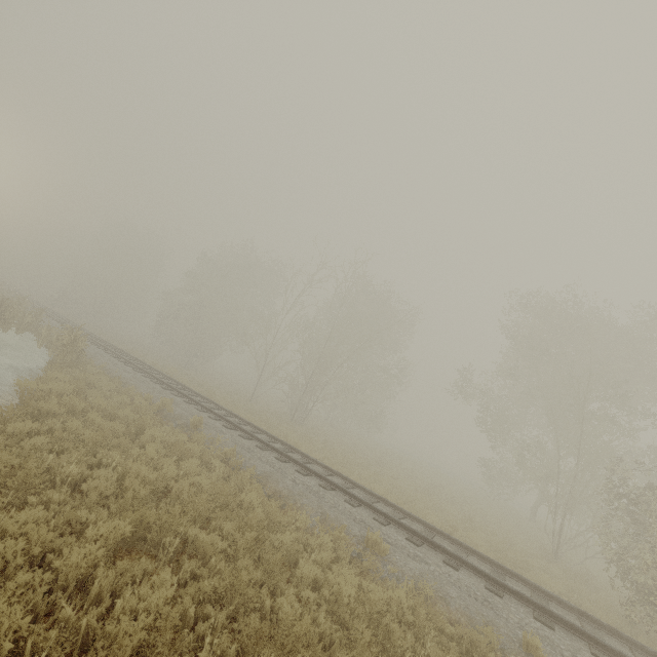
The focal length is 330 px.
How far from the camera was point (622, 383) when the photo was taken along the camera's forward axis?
58.4 feet

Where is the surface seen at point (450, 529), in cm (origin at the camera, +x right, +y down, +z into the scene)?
(449, 740, 1212)

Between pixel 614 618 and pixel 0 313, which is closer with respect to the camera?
pixel 614 618

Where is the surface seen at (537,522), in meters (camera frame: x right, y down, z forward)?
(14.64, 13.56, 23.02)

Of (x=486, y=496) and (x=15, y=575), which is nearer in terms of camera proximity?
(x=15, y=575)

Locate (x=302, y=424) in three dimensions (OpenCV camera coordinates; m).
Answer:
(-2.04, 7.47, 25.58)

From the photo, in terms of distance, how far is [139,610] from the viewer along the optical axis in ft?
12.9

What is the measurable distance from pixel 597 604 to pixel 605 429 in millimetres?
10047

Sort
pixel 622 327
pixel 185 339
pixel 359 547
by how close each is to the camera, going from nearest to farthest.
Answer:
pixel 359 547
pixel 622 327
pixel 185 339

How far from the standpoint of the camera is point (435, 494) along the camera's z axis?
18.5 m

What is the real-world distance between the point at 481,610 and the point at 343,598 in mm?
3467

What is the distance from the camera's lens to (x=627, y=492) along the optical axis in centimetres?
1252

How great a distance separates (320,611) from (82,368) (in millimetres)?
14858

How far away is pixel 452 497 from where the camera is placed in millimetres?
19469

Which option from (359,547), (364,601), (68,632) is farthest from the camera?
(359,547)

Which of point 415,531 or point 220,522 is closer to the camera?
point 220,522

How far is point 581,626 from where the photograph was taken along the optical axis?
25.3ft

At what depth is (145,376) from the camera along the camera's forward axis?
55.9 ft

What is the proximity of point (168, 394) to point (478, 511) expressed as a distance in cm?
1790

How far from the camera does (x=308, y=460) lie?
13.0 metres

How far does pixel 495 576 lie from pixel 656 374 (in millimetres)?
21552
